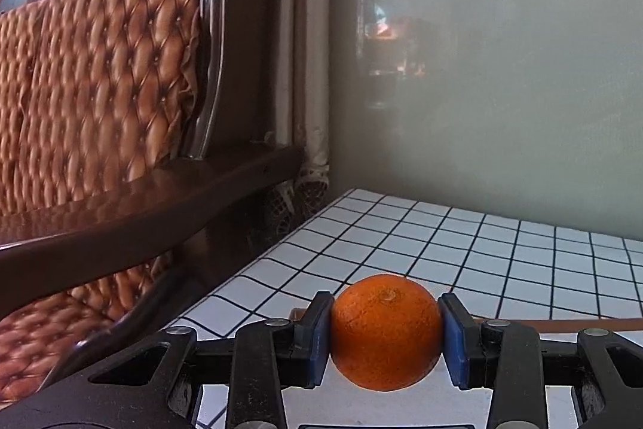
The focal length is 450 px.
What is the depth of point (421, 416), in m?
0.263
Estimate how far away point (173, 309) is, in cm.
49.6
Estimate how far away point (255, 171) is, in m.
0.526
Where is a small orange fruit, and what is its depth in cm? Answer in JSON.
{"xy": [385, 321], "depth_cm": 12.0}
